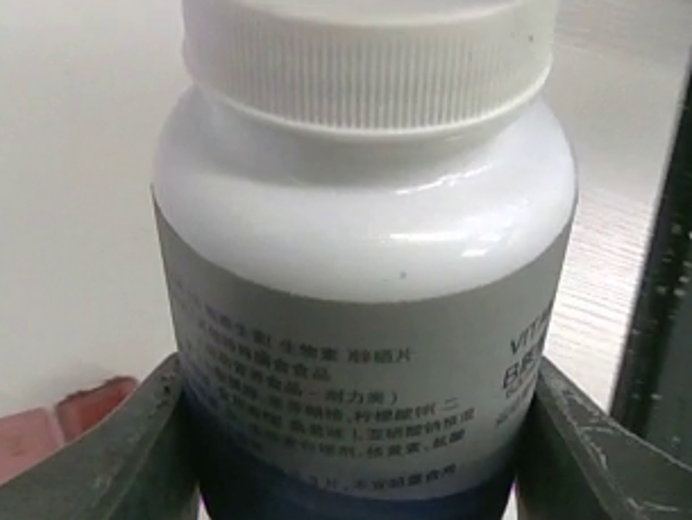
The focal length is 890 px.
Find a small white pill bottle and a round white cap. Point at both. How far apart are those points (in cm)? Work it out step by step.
Small white pill bottle: at (368, 187), depth: about 9.0 cm
Round white cap: at (350, 5), depth: about 8.1 cm
Offset in the image plane: about 1.6 cm
Depth offset = 9.0 - 8.1 = 0.9 cm
Straight-line distance = sqrt(offset in the image plane^2 + depth offset^2) = sqrt(1.6^2 + 0.9^2) = 1.8 cm
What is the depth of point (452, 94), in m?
0.085
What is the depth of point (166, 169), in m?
0.100
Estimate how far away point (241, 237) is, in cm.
9.3
